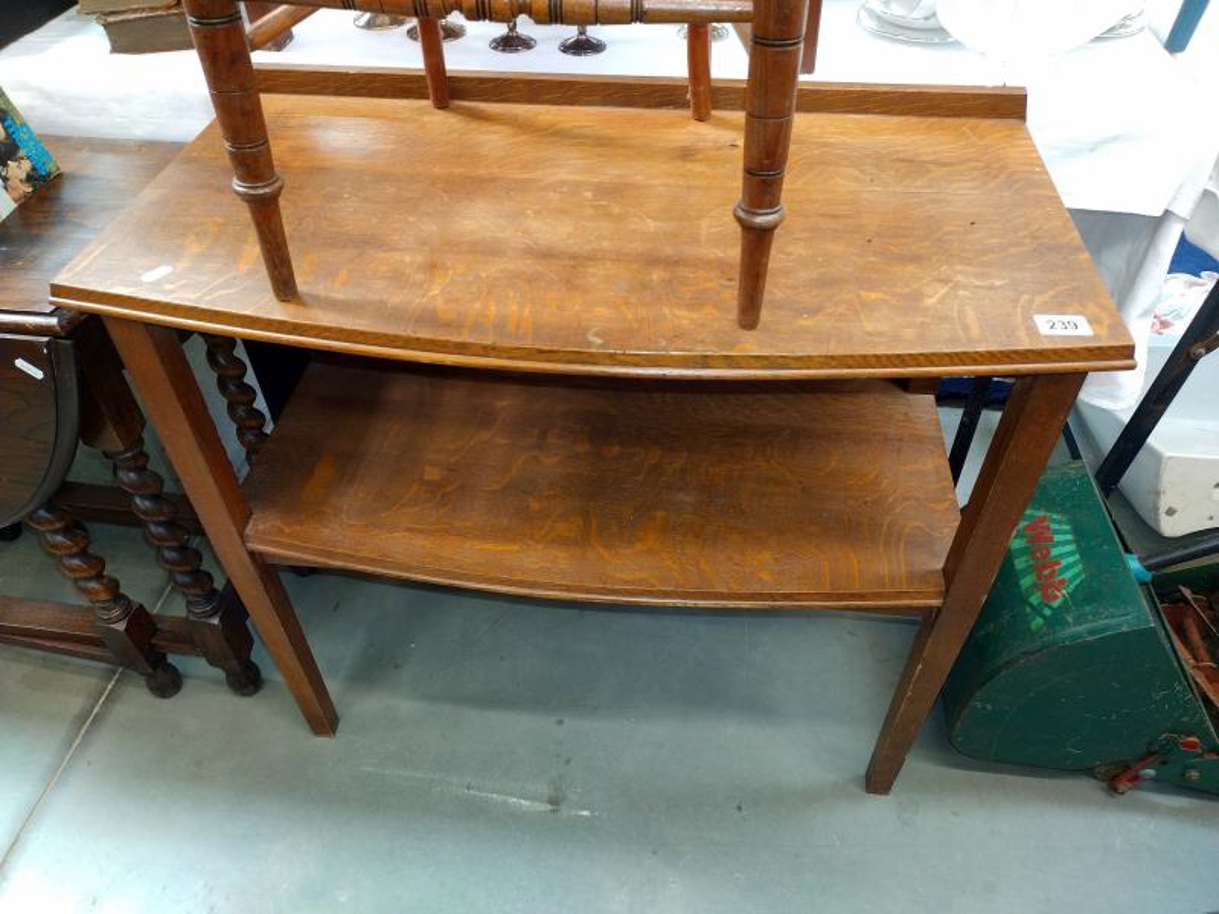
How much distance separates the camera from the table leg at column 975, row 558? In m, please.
Roughly 1.47 metres.
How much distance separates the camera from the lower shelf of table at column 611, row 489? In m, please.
Roughly 1.63 metres.
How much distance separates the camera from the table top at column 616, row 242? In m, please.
Roughly 1.37 metres.
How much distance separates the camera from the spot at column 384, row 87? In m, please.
Roughly 1.61 metres.
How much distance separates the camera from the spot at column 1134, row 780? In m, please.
Roughly 1.85 metres.
